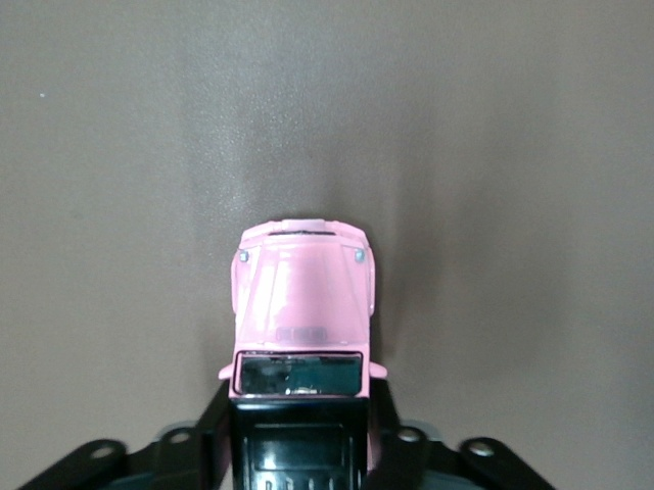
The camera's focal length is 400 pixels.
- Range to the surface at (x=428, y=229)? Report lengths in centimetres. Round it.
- 15 cm
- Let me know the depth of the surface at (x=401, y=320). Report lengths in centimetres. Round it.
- 16 cm
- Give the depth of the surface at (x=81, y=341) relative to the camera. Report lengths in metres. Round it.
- 0.16 m
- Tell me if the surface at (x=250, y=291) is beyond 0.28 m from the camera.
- no
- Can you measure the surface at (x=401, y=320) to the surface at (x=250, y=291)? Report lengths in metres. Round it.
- 0.07 m
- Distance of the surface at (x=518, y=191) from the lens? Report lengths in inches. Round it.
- 6 in
